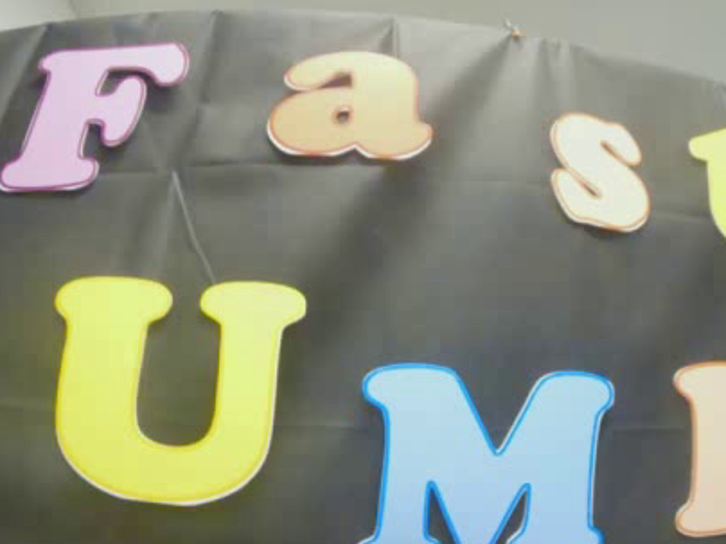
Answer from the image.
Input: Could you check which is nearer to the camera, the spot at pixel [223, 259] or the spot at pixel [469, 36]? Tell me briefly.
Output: The spot at pixel [223, 259].
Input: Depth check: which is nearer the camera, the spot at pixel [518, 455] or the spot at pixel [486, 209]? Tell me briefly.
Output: the spot at pixel [518, 455]
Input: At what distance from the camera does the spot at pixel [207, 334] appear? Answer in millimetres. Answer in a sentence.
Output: The camera is 759mm from the spot at pixel [207, 334].
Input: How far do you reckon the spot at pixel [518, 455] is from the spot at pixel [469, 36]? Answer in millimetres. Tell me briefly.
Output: Straight line: 844mm.
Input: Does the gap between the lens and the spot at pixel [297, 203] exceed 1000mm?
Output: No.
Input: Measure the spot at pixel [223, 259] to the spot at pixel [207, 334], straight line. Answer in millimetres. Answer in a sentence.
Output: It's about 125mm.
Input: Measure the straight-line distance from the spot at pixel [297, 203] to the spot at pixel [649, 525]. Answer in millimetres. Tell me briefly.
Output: Somewhere around 768mm.
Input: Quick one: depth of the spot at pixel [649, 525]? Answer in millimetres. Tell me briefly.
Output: Close to 712mm.
